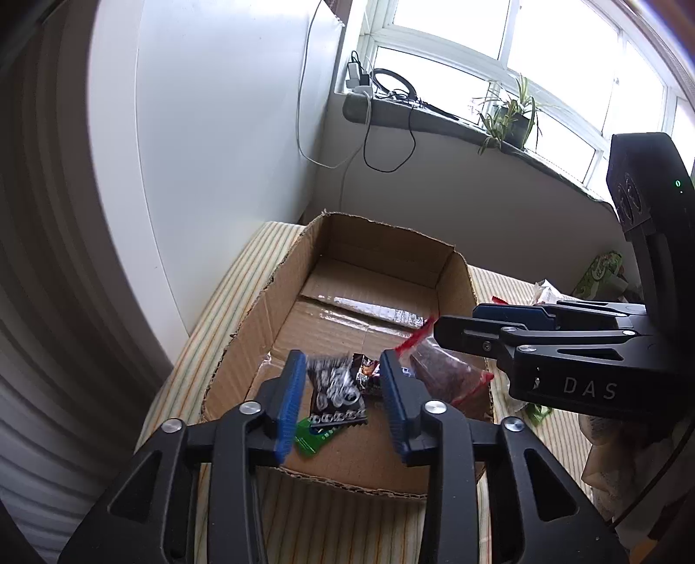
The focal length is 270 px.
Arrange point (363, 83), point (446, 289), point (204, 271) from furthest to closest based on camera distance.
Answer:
point (363, 83) → point (446, 289) → point (204, 271)

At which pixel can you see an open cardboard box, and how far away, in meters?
(377,257), 0.318 meters

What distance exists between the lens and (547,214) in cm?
65.3

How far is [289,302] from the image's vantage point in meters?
0.249

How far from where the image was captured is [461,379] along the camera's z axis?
0.131 meters

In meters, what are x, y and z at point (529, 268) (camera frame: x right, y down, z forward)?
(0.674, -0.072, 0.789)

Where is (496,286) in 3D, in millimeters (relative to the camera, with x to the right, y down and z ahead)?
(237, -3, 363)

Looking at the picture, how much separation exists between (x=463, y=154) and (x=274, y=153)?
522 millimetres

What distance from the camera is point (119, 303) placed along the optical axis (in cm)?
13.6

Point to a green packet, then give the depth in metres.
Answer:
(310, 437), 0.164 metres

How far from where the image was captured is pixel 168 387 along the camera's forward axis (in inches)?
7.04

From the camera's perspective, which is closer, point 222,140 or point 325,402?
point 325,402

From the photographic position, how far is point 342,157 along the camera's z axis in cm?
66.0

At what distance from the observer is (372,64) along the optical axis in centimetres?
99.5

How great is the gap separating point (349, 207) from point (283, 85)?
475 mm

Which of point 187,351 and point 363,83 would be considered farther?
point 363,83

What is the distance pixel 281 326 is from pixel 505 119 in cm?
74.1

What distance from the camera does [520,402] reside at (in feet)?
0.709

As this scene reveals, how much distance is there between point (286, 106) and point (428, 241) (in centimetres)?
28.9

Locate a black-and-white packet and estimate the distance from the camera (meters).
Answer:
(334, 390), 0.192 meters
